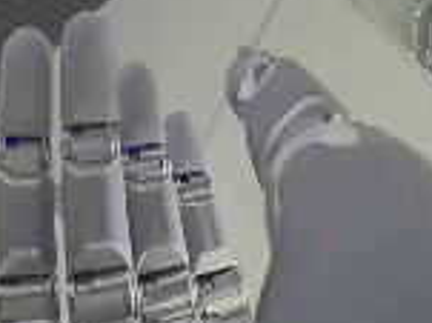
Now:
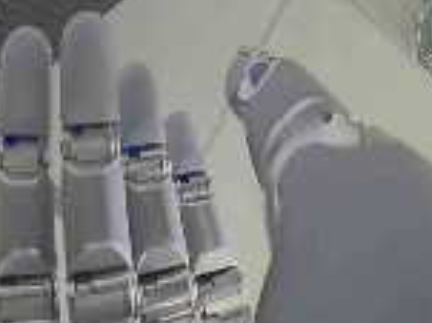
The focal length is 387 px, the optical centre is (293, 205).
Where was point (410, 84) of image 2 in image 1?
[408, 82]
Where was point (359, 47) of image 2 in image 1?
[354, 43]
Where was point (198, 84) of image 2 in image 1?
[194, 78]
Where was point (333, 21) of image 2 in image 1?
[329, 17]
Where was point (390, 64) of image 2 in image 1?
[386, 60]
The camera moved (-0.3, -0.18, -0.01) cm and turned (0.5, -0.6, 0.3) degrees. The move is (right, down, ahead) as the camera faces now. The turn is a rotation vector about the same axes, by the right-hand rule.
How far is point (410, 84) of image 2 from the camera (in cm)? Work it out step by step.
Match in image 1: (408, 82)
Lens distortion: too large to triangulate
Estimated depth ≈ 142.0 cm
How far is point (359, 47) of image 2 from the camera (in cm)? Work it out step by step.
Match in image 1: (354, 43)
Lens distortion: too large to triangulate
Estimated depth ≈ 136.9 cm
